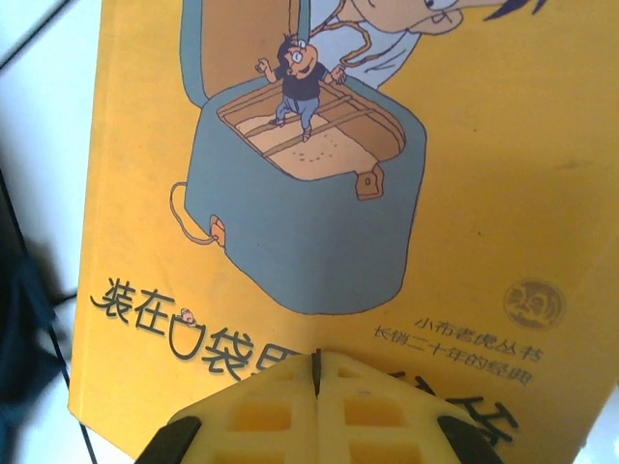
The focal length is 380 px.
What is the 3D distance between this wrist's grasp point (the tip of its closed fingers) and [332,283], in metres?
0.023

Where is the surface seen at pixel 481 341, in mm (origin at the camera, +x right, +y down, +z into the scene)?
(37, 23, 81)

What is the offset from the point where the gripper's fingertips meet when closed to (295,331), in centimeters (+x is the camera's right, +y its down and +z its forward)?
(-0.6, -1.0, 0.6)

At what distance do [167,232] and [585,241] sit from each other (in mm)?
103

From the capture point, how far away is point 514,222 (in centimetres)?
7.6

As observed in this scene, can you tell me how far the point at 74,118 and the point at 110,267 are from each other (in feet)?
0.202

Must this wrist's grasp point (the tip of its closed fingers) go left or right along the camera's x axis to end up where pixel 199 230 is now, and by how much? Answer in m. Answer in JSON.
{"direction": "left", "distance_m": 0.033}

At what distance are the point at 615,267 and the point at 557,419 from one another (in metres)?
0.033

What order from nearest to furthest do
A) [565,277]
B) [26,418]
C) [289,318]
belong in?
1. [565,277]
2. [289,318]
3. [26,418]

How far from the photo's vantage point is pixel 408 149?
0.268 ft

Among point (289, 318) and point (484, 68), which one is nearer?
point (484, 68)

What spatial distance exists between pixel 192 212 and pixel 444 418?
3.17 inches

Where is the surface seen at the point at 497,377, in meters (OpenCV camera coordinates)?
(0.040, 0.030, 0.081)

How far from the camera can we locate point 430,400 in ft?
0.220

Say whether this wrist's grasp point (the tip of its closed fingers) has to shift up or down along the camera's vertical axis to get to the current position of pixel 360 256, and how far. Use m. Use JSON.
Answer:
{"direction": "up", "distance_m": 0.030}

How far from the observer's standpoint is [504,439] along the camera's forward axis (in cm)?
8.3

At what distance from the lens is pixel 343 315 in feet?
0.305

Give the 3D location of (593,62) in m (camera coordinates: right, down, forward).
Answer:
(0.051, -0.031, 0.067)

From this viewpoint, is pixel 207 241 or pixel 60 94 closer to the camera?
pixel 207 241

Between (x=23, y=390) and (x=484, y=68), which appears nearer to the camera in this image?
(x=484, y=68)

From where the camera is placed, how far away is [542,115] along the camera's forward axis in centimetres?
7.1

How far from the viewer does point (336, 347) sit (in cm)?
9.5

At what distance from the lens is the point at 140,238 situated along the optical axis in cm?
11.8

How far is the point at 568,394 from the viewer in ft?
0.250

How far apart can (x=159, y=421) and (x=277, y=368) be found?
0.069 m

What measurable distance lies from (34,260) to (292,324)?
13.5 cm

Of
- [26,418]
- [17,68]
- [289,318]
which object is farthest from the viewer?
[26,418]
